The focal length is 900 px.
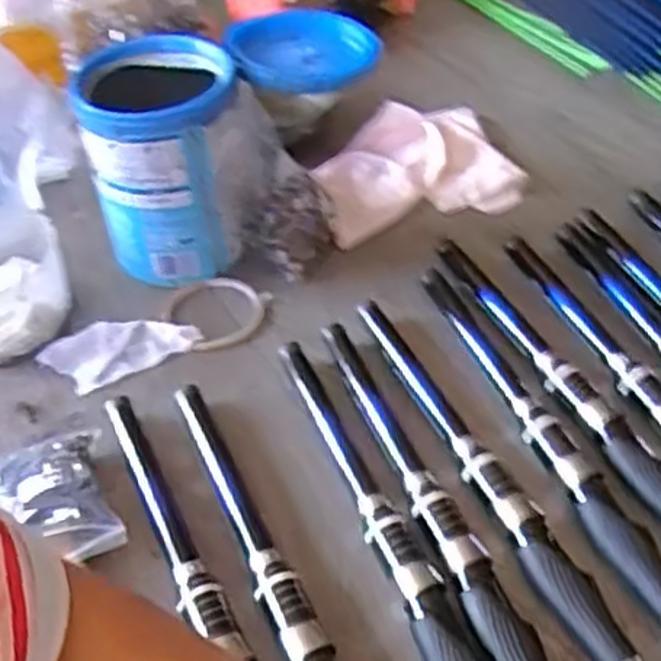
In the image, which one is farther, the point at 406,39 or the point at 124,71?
the point at 406,39

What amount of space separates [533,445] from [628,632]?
14.0 cm

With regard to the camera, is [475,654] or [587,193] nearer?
[475,654]

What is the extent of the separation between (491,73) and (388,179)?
0.964 feet

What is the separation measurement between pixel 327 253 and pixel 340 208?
0.200 ft

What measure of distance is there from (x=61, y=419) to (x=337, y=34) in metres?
0.404

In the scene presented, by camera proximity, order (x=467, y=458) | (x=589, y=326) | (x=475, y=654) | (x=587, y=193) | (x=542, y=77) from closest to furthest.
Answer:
(x=475, y=654) < (x=467, y=458) < (x=589, y=326) < (x=587, y=193) < (x=542, y=77)

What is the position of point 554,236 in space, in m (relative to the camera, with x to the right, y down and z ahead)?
(0.197, -0.083, 0.781)

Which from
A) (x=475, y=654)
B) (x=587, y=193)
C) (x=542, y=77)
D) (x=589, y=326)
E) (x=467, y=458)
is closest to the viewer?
(x=475, y=654)

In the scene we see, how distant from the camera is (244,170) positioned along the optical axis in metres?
0.751

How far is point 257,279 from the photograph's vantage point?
0.779 metres

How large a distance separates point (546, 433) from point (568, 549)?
0.276 feet

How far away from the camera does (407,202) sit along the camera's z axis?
0.837m

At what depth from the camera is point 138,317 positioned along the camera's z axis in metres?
0.757

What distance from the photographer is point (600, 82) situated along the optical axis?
1000 mm

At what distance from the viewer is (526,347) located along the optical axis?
0.705m

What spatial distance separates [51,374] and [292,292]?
204mm

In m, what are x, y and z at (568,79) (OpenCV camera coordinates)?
(0.274, -0.289, 1.008)

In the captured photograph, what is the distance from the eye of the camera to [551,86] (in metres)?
1.008

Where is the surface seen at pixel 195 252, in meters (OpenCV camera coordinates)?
(-0.114, -0.067, 0.764)

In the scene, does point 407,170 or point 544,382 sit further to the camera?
point 407,170

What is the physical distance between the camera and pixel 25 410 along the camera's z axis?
0.695 metres

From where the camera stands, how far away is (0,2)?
0.971 metres
